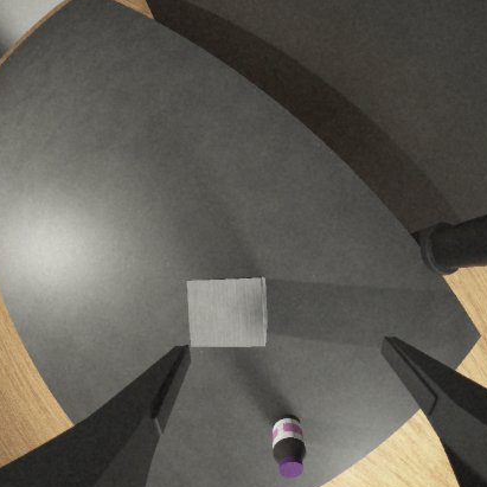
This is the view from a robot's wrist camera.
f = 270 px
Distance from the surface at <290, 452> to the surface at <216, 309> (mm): 220
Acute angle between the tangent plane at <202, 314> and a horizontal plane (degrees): 0
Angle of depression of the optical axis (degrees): 80
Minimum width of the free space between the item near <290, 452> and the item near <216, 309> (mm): 160
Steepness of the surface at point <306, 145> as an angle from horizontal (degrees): 0
